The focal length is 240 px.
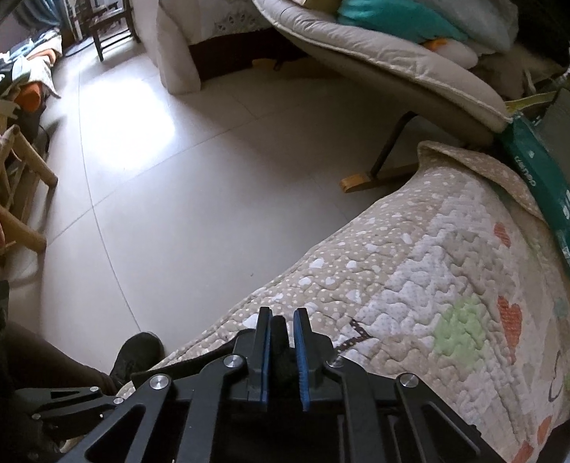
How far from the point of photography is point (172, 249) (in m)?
0.536

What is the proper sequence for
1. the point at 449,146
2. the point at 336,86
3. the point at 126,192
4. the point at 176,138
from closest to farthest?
the point at 449,146 → the point at 126,192 → the point at 176,138 → the point at 336,86

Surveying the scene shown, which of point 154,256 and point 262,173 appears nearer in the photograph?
point 154,256

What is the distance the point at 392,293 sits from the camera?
8.09 inches

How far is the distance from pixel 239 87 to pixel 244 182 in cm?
46.6

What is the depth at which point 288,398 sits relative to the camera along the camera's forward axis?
87 mm

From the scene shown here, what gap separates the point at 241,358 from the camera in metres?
0.075

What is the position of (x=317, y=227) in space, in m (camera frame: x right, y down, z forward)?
(0.084, -0.009, 0.612)

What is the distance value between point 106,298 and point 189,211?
1.036 ft

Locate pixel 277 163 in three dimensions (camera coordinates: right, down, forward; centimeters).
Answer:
(-2.2, -19.6, 67.4)

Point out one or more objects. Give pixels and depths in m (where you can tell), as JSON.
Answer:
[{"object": "quilt", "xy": [420, 279], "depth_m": 0.210}, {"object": "cushioned chair", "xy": [381, 69], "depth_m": 0.300}, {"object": "wooden chair", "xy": [14, 186]}, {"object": "green box", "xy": [549, 194]}]

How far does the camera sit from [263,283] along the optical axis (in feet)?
1.762

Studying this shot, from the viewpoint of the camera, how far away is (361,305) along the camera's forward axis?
20.3 cm

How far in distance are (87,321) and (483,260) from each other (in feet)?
2.634

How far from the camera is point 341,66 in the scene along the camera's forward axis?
1.175 ft

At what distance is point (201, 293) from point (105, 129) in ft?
2.482

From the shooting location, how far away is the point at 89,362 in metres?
0.384

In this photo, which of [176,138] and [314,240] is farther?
[176,138]
